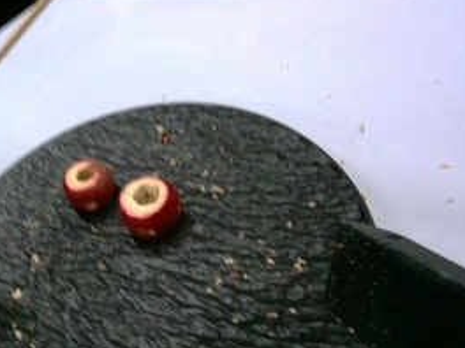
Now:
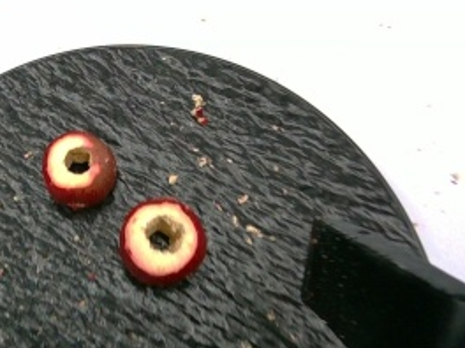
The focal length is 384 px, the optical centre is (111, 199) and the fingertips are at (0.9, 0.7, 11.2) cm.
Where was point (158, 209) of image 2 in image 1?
[139, 181]
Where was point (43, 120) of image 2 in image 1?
[63, 168]
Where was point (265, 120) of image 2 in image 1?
[207, 126]
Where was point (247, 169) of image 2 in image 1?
[203, 157]
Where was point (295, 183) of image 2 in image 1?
[238, 154]
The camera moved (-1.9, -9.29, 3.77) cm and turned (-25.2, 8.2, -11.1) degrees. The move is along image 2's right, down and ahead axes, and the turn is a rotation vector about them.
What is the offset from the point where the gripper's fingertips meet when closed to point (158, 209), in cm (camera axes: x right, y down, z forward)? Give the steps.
Match in image 1: (139, 181)
Lens distortion: small
Corrected for the turn = (139, 181) rotated by (25.2, -8.2, 11.1) degrees = (105, -2)
Shift in y = -2 - 209 = -211 px
Pixels from centre = -2 - 199 = -201 px
Depth = (focal length · move down - pixels from centre · move ahead) / shift = (384 · (-9.29) - (-201) · 3.77) / (-211) = (-3567.36 - (-757.77)) / (-211) = -2809.59 / (-211) = 13.3 cm
Right of the camera = (x - centre x) · depth / focal length = (158 - 111) · 13.3 / 384 = 1.6 cm
Down from the camera = (y - centre y) · depth / focal length = (209 - 199) · 13.3 / 384 = 0.3 cm
Offset = (right, down, depth) - fingertips = (1.6, 0.3, 13.3) - (0.9, 0.7, 11.2) = (0.7, -0.4, 2.1) cm
Is that point where the fingertips would close? no
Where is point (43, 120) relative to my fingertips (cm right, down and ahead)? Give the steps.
Match in image 1: (63, 168)
Lens distortion: small
Corrected for the turn = (63, 168) rotated by (25.2, -8.2, 11.1) degrees = (20, -42)
Shift in y = -42 - 120 = -162 px
Pixels from centre = -42 - 199 = -241 px
Depth = (focal length · move down - pixels from centre · move ahead) / shift = (384 · (-9.29) - (-241) · 3.77) / (-162) = (-3567.36 - (-908.57)) / (-162) = -2658.79 / (-162) = 16.4 cm
Right of the camera = (x - centre x) · depth / focal length = (43 - 111) · 16.4 / 384 = -2.9 cm
Down from the camera = (y - centre y) · depth / focal length = (120 - 199) · 16.4 / 384 = -3.4 cm
Offset = (right, down, depth) - fingertips = (-2.9, -3.4, 16.4) - (0.9, 0.7, 11.2) = (-3.8, -4.1, 5.2) cm
Is that point where the fingertips would close? no
